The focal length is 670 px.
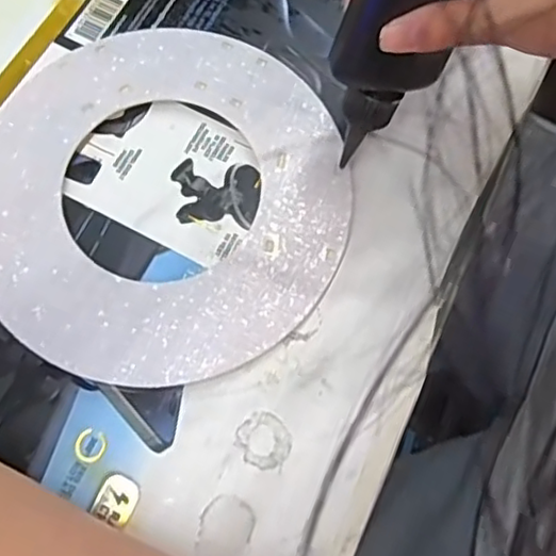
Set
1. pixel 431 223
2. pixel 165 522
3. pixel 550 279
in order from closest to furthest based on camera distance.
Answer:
pixel 165 522 → pixel 431 223 → pixel 550 279

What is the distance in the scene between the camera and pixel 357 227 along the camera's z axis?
0.352m

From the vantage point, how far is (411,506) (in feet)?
1.754

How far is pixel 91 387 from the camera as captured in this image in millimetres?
330

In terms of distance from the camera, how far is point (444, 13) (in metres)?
0.261

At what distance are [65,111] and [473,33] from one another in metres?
0.219

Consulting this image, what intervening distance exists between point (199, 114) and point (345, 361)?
154 millimetres

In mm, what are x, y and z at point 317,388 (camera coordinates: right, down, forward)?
(19, 50, 338)

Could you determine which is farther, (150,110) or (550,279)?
(550,279)

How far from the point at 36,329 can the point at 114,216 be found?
0.220 feet

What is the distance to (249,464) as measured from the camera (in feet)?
1.071

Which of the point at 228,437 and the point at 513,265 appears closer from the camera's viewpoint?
the point at 228,437

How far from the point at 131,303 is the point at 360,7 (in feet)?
0.572

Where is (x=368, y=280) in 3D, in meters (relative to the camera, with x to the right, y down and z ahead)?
(0.045, -0.001, 0.348)

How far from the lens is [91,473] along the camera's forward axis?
12.58 inches

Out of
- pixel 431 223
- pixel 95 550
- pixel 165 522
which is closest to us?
pixel 95 550

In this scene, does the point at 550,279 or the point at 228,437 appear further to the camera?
the point at 550,279

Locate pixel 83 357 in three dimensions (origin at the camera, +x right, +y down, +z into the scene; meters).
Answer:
(-0.090, 0.034, 0.325)

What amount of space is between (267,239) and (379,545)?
273 millimetres

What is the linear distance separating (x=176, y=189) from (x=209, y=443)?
0.416 feet

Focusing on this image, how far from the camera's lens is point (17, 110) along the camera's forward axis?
35.6 cm

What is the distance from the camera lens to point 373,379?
13.45 inches

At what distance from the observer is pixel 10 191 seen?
0.345 m
